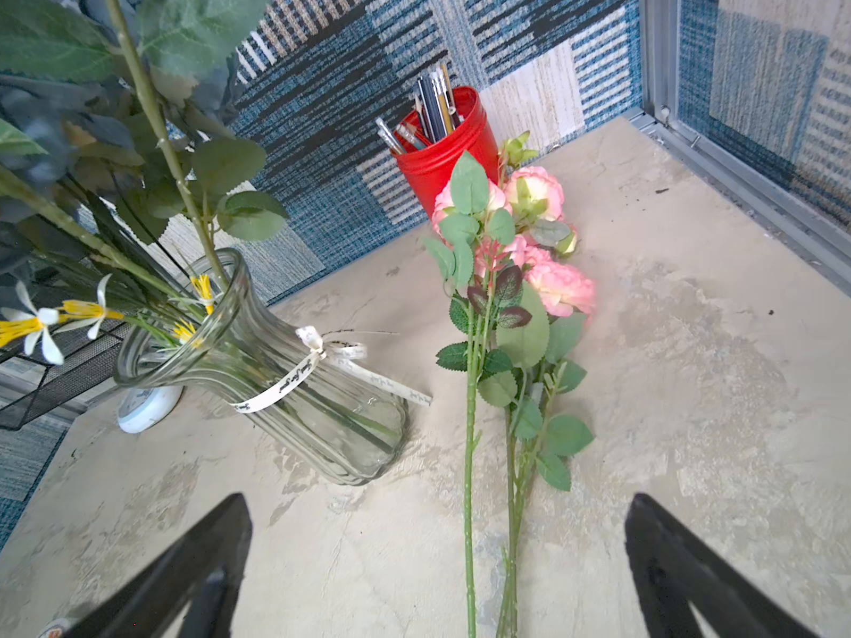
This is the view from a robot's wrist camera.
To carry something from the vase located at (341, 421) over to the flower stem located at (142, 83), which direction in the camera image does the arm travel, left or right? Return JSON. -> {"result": "left"}
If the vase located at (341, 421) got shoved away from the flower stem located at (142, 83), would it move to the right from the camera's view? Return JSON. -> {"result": "yes"}
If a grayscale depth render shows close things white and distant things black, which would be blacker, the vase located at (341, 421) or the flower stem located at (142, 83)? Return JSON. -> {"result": "the vase"}
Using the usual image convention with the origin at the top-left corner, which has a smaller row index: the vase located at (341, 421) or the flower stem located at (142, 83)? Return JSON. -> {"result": "the flower stem"}
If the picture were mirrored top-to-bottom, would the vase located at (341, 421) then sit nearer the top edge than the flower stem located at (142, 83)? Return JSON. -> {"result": "yes"}
